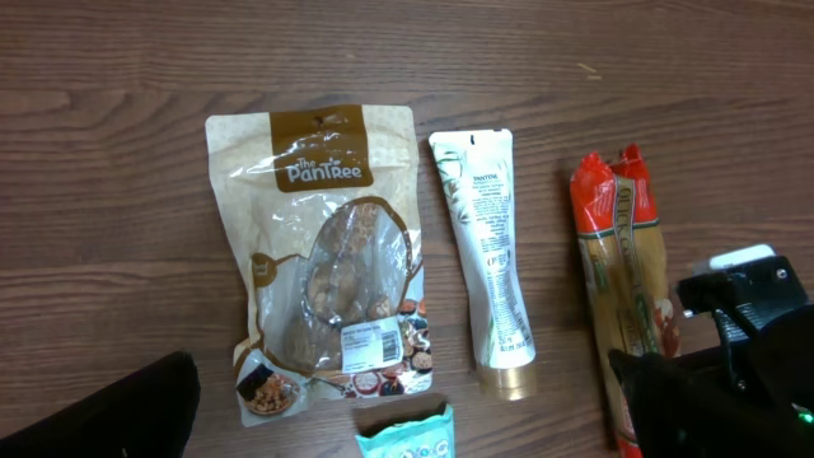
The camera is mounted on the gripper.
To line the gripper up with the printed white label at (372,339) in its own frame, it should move 0.028 metres left and 0.141 metres down.
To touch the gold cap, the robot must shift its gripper 0.074 metres right, 0.168 metres down and 0.158 metres forward.
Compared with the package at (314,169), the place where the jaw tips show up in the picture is lower.
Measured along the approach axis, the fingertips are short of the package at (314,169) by 0.214 metres.
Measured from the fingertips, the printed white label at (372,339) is 0.227 metres away.
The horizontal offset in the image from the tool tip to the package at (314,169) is 0.067 metres left.
